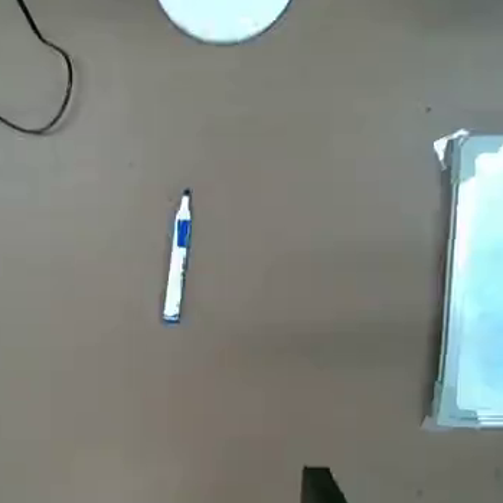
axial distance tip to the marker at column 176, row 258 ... 427 mm
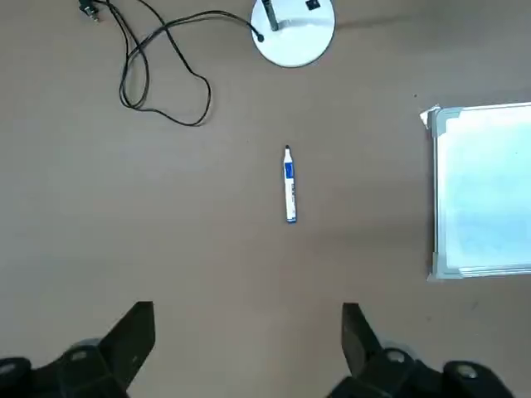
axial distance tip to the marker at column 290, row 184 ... 417 mm
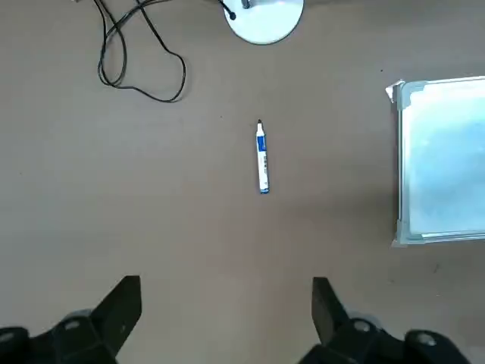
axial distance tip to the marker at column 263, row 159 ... 399 mm
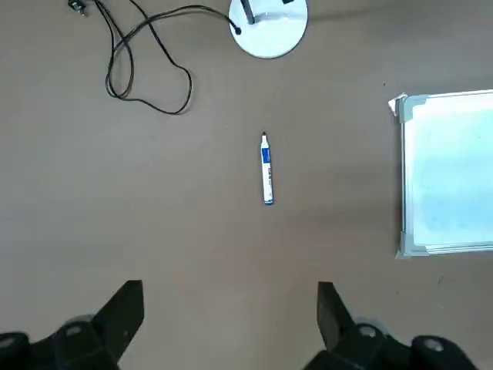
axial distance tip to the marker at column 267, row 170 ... 412 mm
